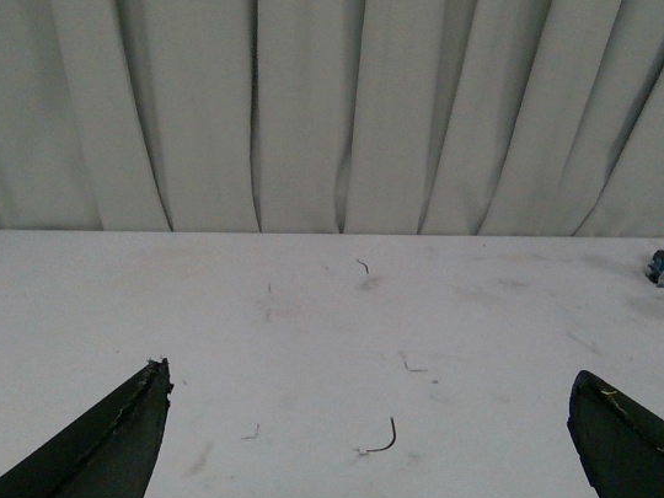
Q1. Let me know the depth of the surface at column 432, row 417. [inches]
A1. 16.5 inches.

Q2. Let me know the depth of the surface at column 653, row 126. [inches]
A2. 24.1 inches.

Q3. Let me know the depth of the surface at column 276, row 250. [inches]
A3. 25.8 inches.

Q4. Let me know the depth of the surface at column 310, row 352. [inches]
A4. 19.2 inches.

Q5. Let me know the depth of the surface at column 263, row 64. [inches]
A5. 21.9 inches.

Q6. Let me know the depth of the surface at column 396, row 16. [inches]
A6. 20.8 inches.

